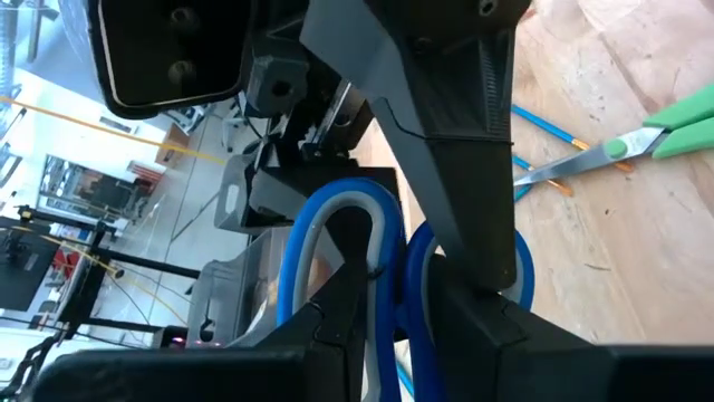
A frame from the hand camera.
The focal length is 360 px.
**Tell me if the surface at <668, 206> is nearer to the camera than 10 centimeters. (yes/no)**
no

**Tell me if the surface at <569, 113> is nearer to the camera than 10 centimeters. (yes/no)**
no

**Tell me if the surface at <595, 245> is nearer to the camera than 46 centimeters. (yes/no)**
yes

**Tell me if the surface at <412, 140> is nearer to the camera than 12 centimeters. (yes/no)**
yes

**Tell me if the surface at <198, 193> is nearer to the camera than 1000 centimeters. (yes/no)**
yes

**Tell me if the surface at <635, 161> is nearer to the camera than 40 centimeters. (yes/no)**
yes

